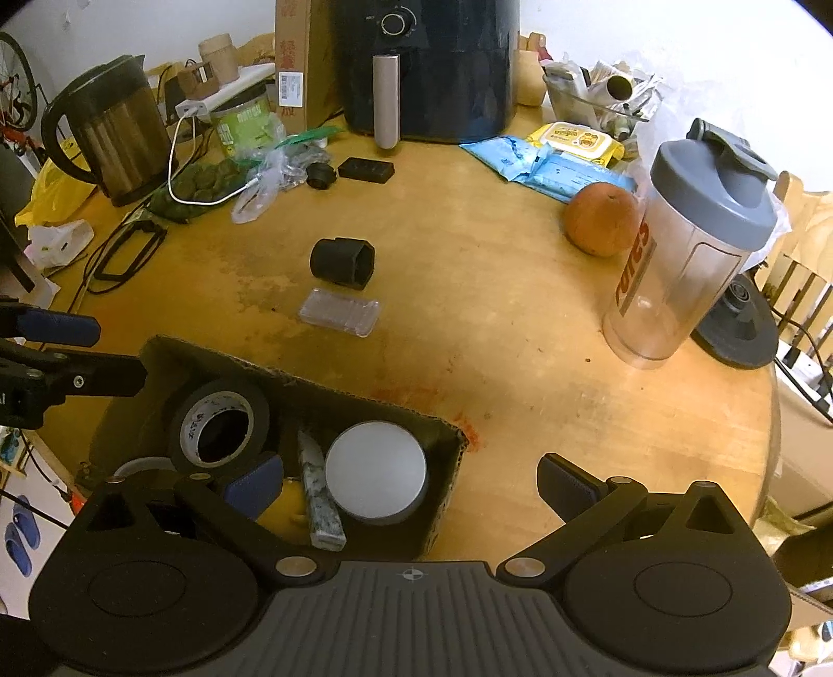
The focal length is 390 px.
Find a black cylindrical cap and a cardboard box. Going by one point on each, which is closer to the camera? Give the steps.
Black cylindrical cap: at (342, 262), depth ≈ 32.5 cm
Cardboard box: at (305, 46), depth ≈ 39.7 cm
Depths: 32.5 < 39.7
Closer: black cylindrical cap
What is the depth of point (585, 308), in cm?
33.1
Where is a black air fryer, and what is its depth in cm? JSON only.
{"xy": [423, 69], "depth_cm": 40.0}
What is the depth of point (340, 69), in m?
0.45
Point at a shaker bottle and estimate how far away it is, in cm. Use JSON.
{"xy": [709, 212], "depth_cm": 15.7}
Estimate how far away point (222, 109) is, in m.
0.43
